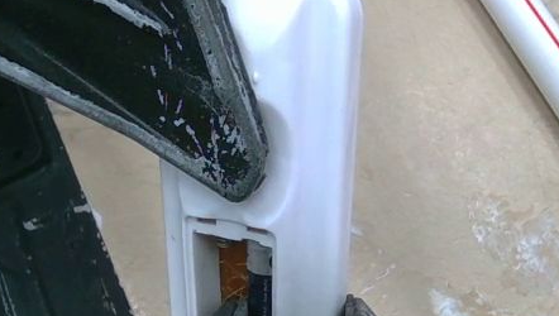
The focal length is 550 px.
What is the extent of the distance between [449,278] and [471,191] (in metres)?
0.048

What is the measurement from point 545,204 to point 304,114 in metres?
0.205

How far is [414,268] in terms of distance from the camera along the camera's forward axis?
0.269m

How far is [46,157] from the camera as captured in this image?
13.06 inches

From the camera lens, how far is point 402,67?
1.054 feet

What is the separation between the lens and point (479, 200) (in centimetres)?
27.9

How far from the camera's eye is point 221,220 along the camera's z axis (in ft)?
0.424

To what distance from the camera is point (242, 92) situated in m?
0.112

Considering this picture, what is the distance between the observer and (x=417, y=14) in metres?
0.336

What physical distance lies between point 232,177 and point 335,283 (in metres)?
0.037

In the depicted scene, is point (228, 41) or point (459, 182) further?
point (459, 182)

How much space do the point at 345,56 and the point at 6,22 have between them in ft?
0.240

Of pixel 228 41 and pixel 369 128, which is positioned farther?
pixel 369 128

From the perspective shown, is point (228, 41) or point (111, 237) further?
point (111, 237)

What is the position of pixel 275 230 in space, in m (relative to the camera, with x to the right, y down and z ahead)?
(-0.001, 0.016, 0.123)

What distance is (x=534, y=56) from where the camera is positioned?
28.7 cm

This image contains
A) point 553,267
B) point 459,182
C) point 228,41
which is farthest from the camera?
point 459,182

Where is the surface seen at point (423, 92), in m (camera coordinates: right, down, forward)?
(0.081, -0.036, 0.312)

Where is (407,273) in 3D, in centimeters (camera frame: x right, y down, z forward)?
(6.4, 5.8, 26.8)

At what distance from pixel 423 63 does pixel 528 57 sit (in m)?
0.057

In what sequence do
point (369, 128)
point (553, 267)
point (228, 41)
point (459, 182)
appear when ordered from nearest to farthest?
point (228, 41) < point (553, 267) < point (459, 182) < point (369, 128)

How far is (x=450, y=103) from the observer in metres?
0.306
